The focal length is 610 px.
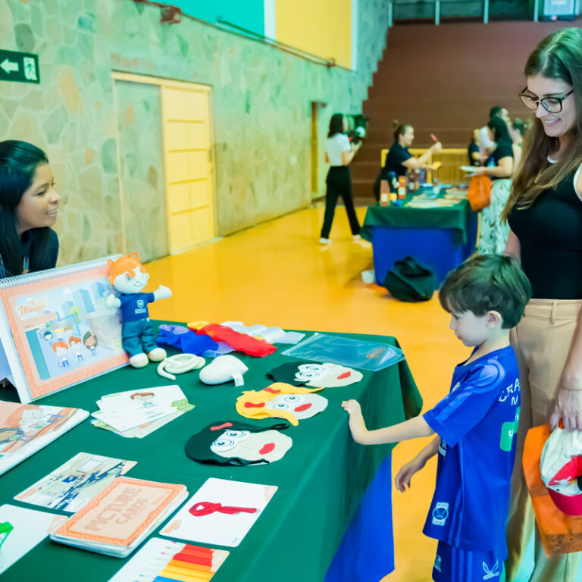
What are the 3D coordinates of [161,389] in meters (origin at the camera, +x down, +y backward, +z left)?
(0.24, -1.47, 0.32)

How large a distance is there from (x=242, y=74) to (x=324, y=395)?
772 cm

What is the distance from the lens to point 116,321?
5.45 feet

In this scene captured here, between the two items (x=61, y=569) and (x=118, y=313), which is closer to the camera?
(x=61, y=569)

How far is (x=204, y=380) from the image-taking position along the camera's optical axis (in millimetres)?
1502

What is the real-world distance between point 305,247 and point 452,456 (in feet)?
20.1

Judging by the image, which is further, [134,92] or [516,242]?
[134,92]

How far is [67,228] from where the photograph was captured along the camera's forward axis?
5.31 meters

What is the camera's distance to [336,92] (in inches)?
489

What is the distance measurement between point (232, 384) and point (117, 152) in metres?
4.88

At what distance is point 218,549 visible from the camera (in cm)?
91

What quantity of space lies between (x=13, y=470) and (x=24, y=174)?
831 millimetres

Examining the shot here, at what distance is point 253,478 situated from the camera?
1.09m

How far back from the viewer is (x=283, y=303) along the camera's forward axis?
4961 millimetres

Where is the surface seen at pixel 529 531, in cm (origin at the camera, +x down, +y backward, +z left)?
(69, -175, -69)

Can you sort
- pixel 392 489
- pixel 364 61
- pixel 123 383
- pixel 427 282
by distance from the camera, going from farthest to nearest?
pixel 364 61
pixel 427 282
pixel 392 489
pixel 123 383

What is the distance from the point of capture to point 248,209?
8.98 metres

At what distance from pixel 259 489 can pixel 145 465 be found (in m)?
0.24

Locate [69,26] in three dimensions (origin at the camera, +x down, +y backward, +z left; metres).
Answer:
(-2.24, -5.15, 1.88)

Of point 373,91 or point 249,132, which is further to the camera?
point 373,91

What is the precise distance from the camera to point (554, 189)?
1482 mm

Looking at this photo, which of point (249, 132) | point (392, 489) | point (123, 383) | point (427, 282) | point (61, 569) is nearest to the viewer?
point (61, 569)

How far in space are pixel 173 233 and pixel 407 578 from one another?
18.6ft
